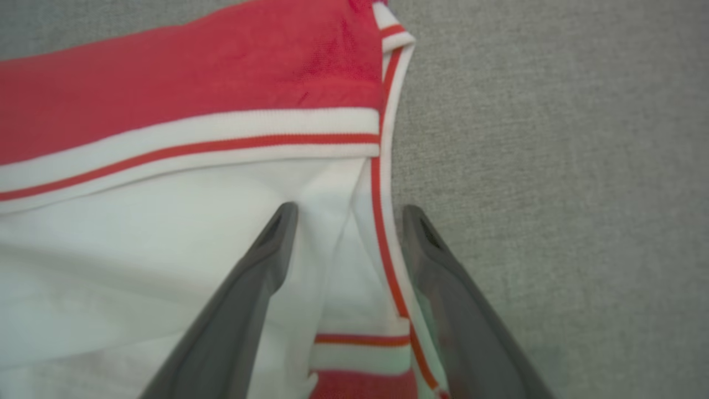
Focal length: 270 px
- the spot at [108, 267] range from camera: 102 millimeters
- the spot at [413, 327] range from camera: 98 millimeters
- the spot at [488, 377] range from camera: 54 millimeters
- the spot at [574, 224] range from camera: 100 millimeters
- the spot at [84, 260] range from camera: 103 millimeters
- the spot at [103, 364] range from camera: 102 millimeters
